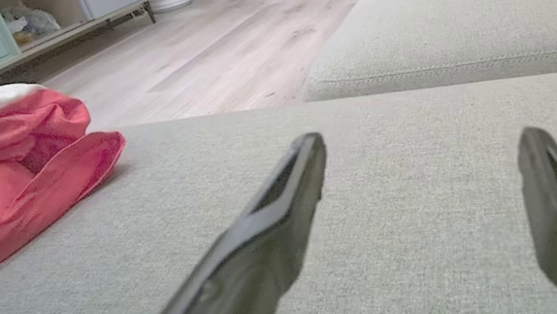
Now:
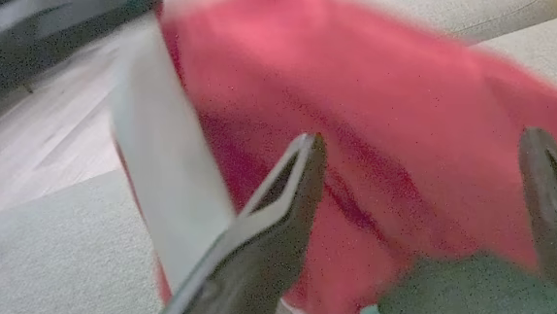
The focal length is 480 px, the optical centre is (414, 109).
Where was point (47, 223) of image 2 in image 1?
[191, 145]
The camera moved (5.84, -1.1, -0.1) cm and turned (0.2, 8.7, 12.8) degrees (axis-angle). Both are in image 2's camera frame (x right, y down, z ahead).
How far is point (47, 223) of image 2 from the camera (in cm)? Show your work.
Same point in image 1: (191, 145)
Lens distortion: too large to triangulate
Depth ≈ 39.2 cm
